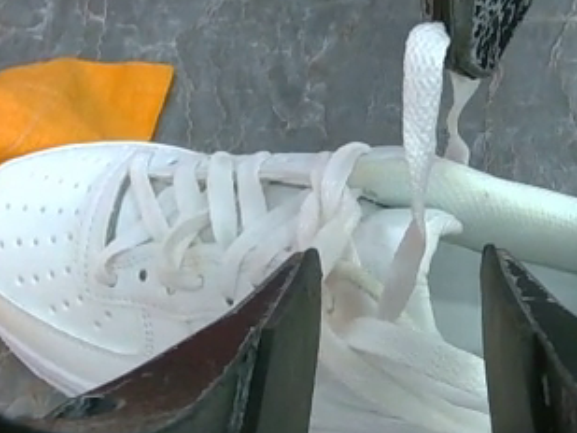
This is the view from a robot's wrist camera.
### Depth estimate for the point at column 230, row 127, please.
about 349 millimetres

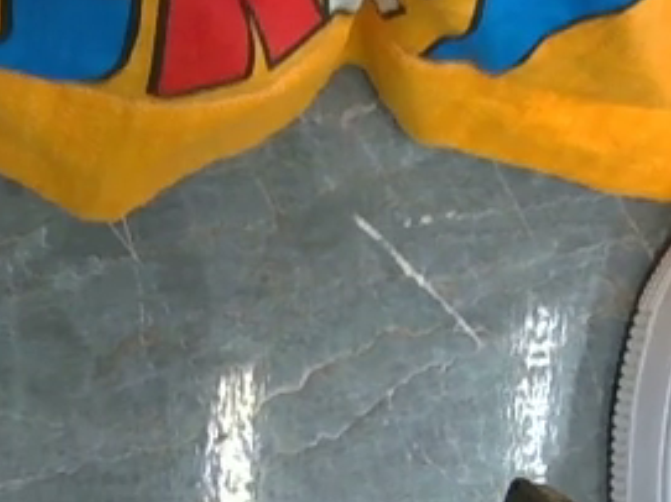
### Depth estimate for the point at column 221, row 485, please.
about 309 millimetres

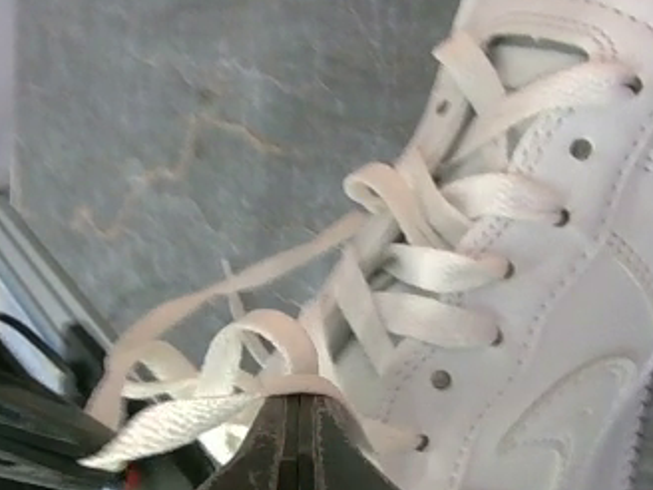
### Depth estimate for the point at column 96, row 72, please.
about 492 millimetres

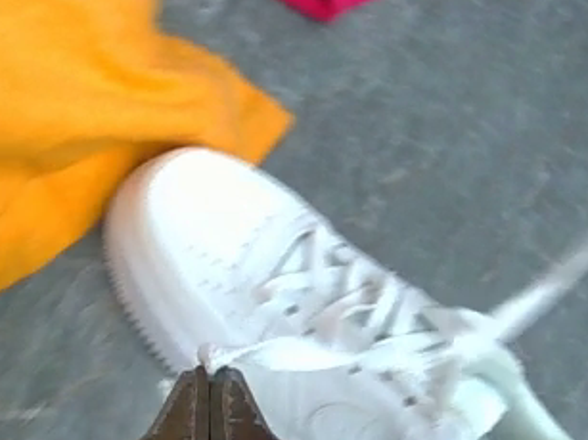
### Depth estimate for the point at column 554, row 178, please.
about 527 millimetres

